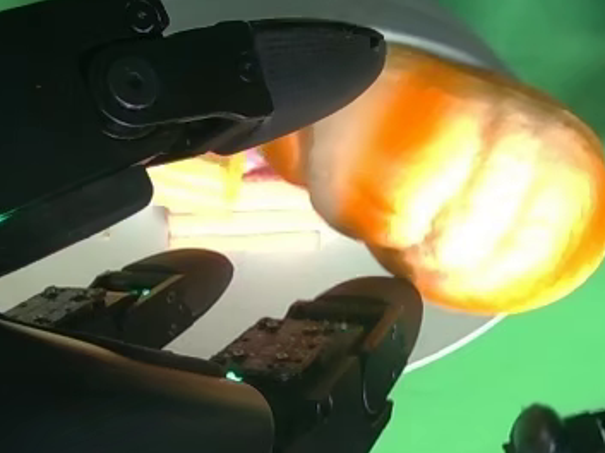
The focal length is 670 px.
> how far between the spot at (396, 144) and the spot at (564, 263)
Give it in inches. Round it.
2 inches.
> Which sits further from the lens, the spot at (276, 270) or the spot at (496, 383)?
The spot at (496, 383).
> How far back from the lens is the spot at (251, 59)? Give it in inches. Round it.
4 inches.
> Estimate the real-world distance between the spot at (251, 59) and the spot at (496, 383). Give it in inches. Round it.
20 inches.
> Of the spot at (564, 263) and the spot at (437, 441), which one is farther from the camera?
The spot at (437, 441).
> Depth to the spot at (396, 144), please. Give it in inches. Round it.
6 inches.
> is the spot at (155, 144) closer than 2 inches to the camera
No.
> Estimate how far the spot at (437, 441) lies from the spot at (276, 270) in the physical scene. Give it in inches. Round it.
17 inches.
